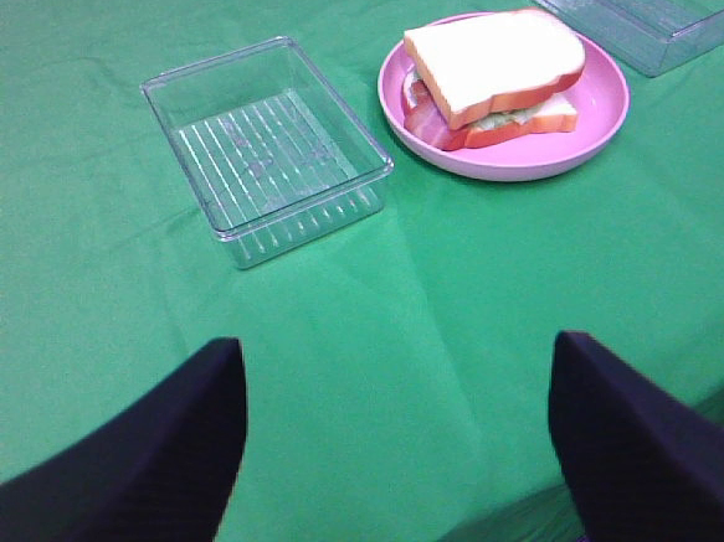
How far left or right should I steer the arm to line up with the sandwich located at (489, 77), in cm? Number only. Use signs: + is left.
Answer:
-8
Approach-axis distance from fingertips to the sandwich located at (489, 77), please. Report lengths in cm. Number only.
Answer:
40
